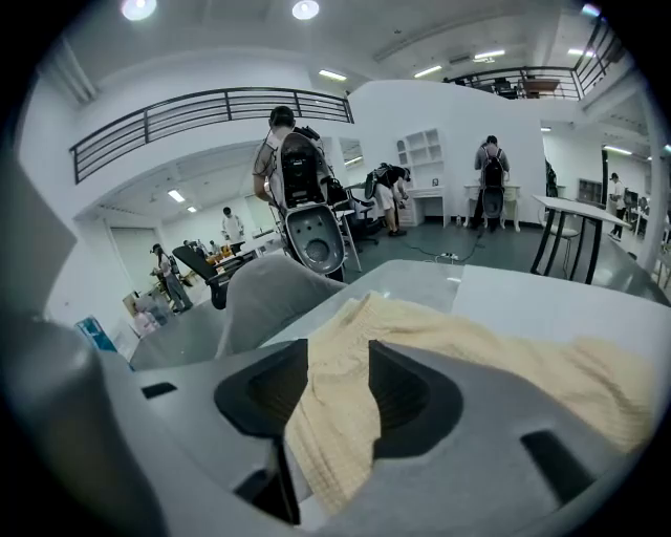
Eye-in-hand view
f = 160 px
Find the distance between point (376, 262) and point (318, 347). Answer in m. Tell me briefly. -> From point (376, 262) to point (318, 347) it is 2.0 meters.
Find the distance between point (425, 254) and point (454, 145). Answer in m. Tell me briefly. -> From point (425, 254) to point (454, 145) it is 2.4 meters.
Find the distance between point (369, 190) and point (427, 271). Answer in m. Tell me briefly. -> From point (369, 190) to point (427, 271) it is 2.6 meters.
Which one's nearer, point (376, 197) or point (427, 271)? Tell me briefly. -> Comparing point (376, 197) with point (427, 271), the nearer to the camera is point (427, 271).
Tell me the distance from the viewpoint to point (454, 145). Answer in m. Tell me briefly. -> Along the camera's viewing axis, point (454, 145) is 2.2 meters out.
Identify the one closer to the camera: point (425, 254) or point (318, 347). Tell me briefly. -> Depth-wise, of point (425, 254) and point (318, 347), the nearer is point (318, 347).
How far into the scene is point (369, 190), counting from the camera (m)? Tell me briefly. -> Measured from the camera, point (369, 190) is 2.6 meters away.
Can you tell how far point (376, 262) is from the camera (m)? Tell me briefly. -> From the lens, point (376, 262) is about 2.2 meters away.
